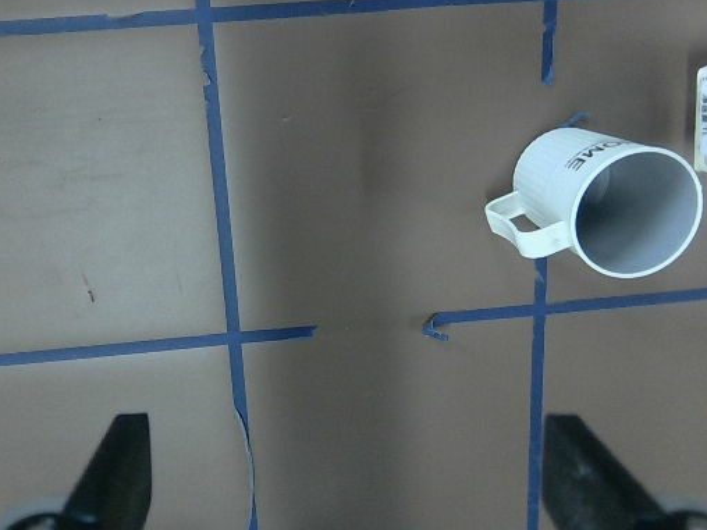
Relative move from jaws to the cup?

right: 21.5 centimeters, then up: 2.1 centimeters, then forward: 30.2 centimeters

